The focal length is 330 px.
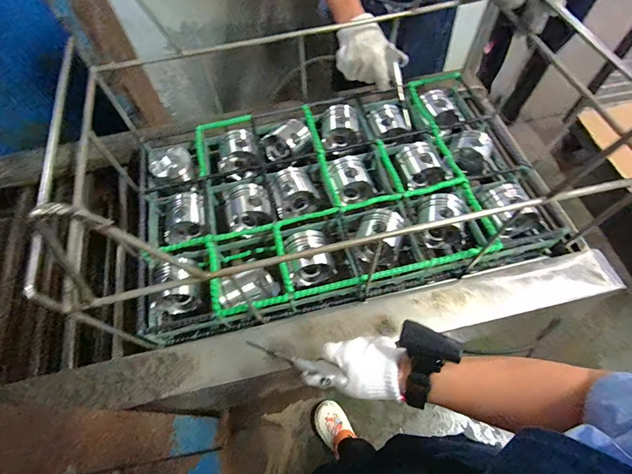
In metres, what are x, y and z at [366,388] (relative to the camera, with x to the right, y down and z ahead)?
(0.062, 0.189, 0.405)

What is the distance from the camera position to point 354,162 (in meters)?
0.747

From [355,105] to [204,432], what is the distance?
2.882 feet

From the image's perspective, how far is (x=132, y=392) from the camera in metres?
0.561

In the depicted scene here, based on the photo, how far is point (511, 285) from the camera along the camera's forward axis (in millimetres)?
639

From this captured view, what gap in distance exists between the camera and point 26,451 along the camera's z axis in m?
0.333

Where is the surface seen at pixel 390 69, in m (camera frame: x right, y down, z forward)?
(0.161, -0.362, 0.744)

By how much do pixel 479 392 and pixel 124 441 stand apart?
0.502 meters

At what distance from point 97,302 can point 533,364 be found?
0.516 m

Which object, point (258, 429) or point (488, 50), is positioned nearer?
point (258, 429)

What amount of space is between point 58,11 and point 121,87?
183 millimetres

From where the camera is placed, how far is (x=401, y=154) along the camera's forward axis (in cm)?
77.8

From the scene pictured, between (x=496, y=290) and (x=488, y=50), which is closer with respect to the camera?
(x=496, y=290)

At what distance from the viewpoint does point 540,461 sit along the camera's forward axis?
0.720 feet

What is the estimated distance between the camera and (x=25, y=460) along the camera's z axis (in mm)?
328

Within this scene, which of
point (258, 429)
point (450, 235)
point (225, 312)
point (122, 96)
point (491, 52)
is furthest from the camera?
point (491, 52)

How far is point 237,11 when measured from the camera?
3.713 ft

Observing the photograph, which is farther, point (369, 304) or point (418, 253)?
point (418, 253)

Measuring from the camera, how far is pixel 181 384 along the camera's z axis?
56.4 centimetres

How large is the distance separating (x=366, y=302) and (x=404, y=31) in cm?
91.2

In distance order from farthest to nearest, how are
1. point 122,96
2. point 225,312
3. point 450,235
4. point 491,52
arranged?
point 491,52, point 122,96, point 450,235, point 225,312

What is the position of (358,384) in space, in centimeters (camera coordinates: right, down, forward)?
(5.3, 18.6, 40.9)

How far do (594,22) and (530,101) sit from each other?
36.6cm
